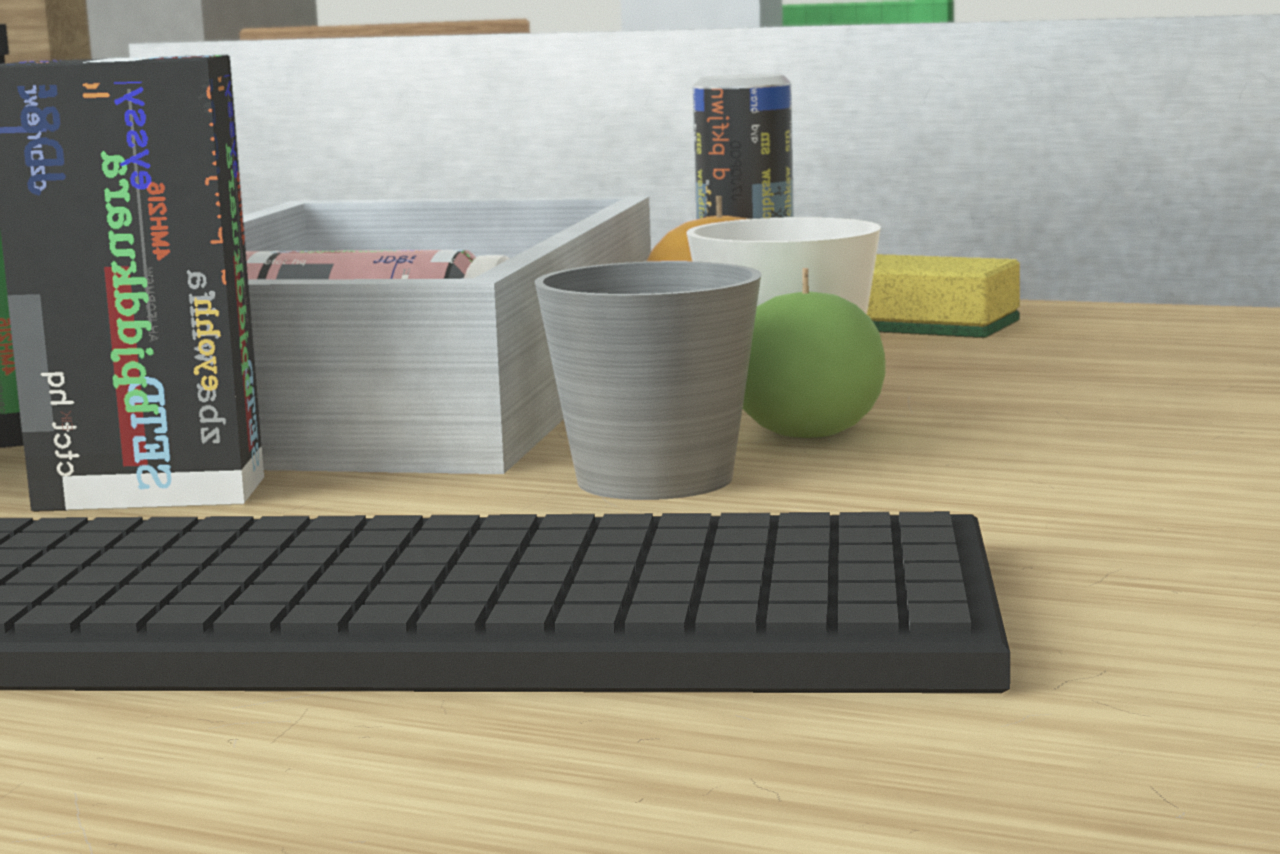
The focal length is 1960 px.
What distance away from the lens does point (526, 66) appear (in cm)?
150.2

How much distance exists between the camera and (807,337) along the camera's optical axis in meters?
0.77

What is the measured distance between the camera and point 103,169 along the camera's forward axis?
0.70m

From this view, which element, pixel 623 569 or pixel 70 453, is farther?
pixel 70 453

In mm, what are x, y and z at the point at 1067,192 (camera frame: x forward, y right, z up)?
(1358, 296, 162)

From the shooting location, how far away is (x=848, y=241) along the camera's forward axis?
83.5 centimetres

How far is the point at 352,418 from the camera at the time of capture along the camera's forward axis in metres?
0.77

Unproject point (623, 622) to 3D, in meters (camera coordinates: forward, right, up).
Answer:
(0.537, -0.005, -0.054)

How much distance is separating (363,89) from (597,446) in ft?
3.00

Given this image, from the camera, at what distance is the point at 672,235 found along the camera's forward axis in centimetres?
93.9

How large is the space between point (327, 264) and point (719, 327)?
0.24 meters

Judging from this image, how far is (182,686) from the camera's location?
21.04 inches

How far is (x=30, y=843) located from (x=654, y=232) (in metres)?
1.08

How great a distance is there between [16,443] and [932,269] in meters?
0.47

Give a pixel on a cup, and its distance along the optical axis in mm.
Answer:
[651,372], 699 mm

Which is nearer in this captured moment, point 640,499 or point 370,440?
point 640,499

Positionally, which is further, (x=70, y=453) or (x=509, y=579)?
(x=70, y=453)

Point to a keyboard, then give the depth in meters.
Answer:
(502,603), 0.550 meters

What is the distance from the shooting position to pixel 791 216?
1.06 m
